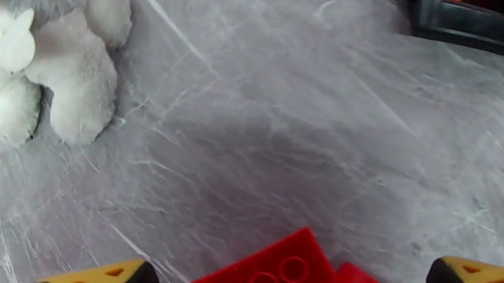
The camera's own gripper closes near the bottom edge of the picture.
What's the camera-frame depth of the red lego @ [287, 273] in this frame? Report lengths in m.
0.139 m
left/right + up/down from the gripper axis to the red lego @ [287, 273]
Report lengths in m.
Left 0.006 m, down 0.042 m
